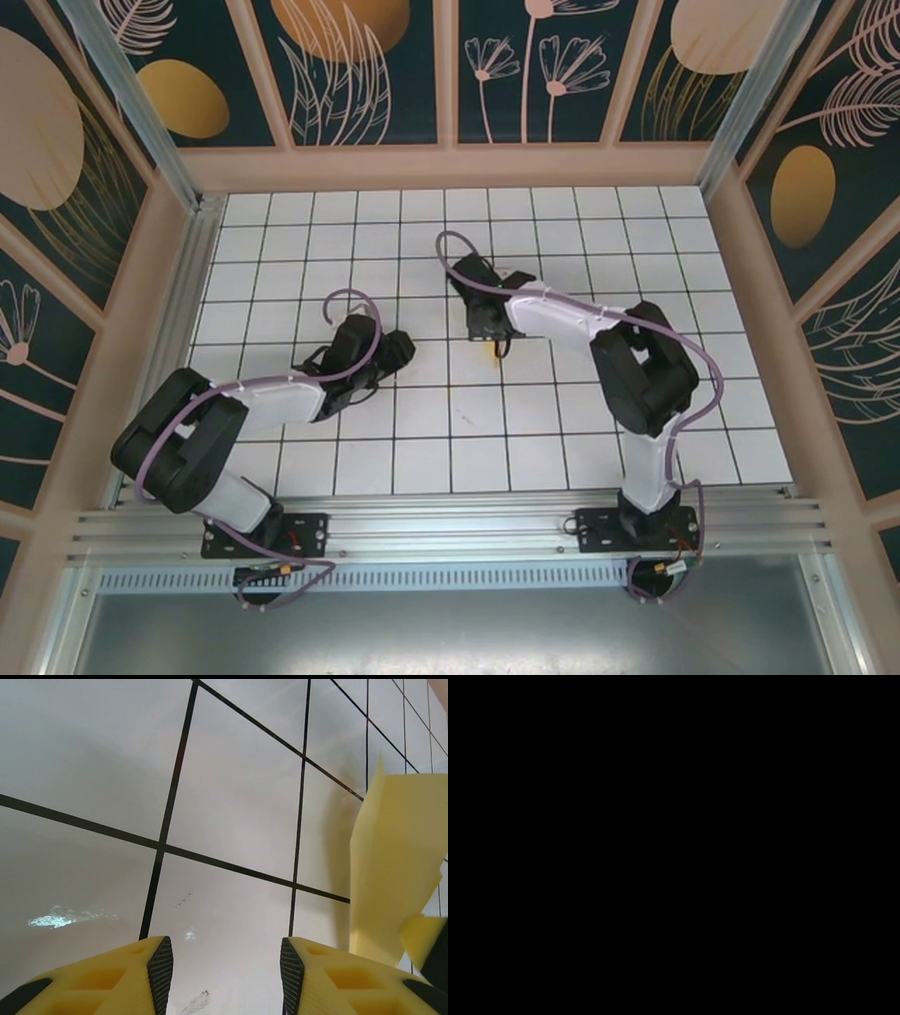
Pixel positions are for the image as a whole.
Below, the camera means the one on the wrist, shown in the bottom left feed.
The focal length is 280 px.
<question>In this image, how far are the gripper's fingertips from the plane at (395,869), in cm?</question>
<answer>The gap is 16.2 centimetres.</answer>
